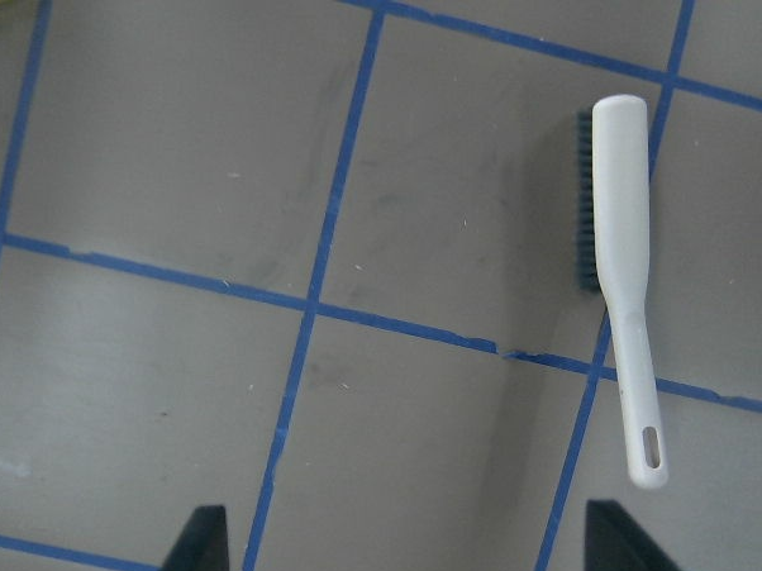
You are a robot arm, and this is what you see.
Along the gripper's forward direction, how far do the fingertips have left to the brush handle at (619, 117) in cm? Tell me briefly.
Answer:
27.2 cm more.
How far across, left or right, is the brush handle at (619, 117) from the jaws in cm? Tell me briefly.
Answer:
Just about 16.9 cm to the right.
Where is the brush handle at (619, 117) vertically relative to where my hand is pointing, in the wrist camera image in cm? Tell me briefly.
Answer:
It's 16.3 cm up.
